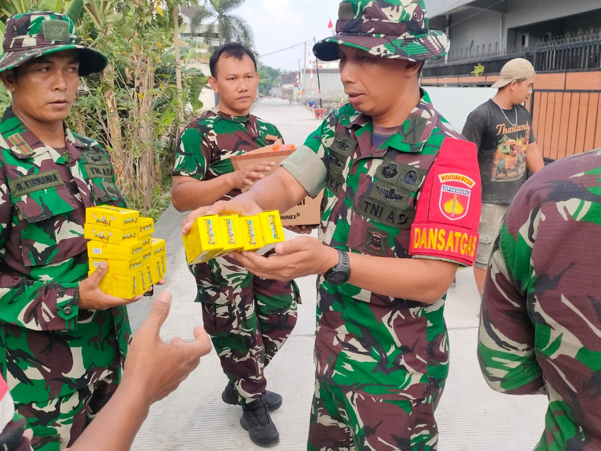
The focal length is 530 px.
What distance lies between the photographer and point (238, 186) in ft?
9.45

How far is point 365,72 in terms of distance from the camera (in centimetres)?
179

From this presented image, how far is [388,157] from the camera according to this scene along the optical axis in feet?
5.87

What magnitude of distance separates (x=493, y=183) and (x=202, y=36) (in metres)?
34.9

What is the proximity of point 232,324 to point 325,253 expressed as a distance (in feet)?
4.88

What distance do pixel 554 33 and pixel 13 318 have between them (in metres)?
15.5

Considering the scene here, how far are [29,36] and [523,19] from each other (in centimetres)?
1444

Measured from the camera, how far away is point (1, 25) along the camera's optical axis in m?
4.71

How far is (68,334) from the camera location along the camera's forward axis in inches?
79.0

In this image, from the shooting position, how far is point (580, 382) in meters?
1.13

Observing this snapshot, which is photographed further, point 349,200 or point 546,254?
point 349,200

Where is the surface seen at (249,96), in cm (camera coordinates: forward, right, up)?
(320, -31, 78)

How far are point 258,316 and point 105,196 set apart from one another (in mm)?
1235

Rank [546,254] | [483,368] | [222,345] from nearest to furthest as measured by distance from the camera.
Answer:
[546,254] → [483,368] → [222,345]

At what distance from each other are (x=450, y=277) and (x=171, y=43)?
7813 millimetres

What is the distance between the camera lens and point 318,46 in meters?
2.05

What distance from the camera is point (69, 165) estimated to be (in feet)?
6.94

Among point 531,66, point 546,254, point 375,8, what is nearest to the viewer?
point 546,254

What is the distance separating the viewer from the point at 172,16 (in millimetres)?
8420

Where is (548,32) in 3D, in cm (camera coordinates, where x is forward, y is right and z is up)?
(1415, 678, 528)

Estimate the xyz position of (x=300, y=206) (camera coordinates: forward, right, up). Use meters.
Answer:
(2.92, 0.00, 0.11)

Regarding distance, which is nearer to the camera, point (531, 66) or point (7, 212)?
point (7, 212)

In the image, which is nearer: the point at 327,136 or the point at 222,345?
the point at 327,136
